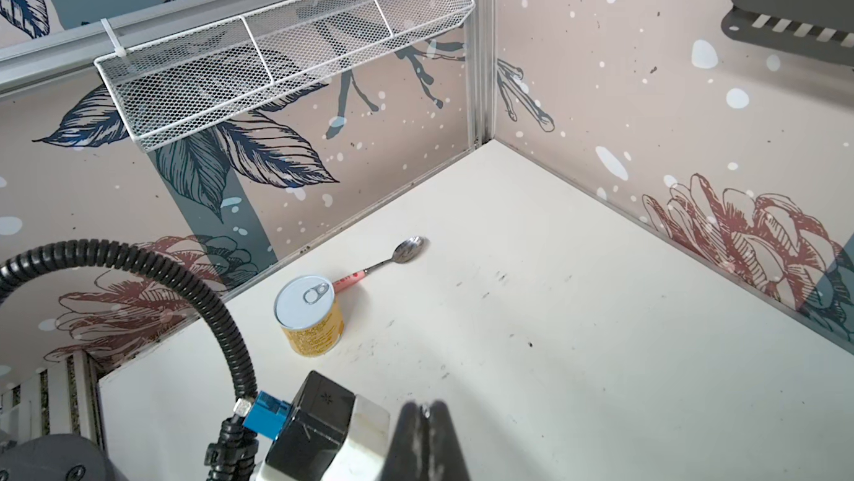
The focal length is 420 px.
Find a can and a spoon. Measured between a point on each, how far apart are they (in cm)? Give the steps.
Can: at (309, 318), depth ≈ 49.7 cm
Spoon: at (409, 248), depth ≈ 63.4 cm
Gap across the image ≈ 12.8 cm
Depth gap = 63.4 - 49.7 = 13.7 cm
Straight-line distance = √(gap across the image² + depth gap²) = √(12.8² + 13.7²) = 18.7 cm
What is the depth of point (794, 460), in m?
0.399
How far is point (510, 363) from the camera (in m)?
0.495
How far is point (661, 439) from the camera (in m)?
0.423
